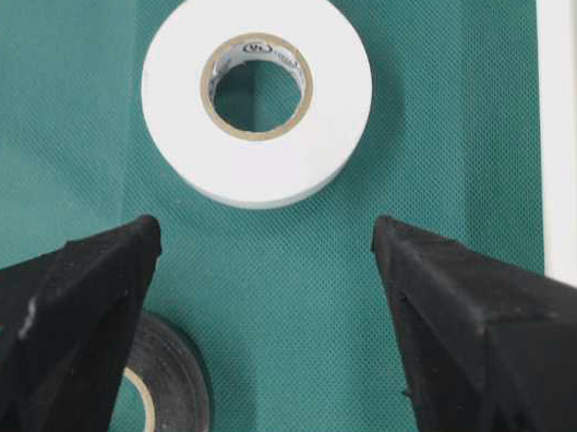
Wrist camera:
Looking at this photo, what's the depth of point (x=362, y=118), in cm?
23 centimeters
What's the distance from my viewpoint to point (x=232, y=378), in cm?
24 centimeters
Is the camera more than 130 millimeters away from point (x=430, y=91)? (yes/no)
yes
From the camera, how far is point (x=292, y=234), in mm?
243 millimeters
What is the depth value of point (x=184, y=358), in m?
0.22 meters
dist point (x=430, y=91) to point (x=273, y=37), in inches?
2 inches
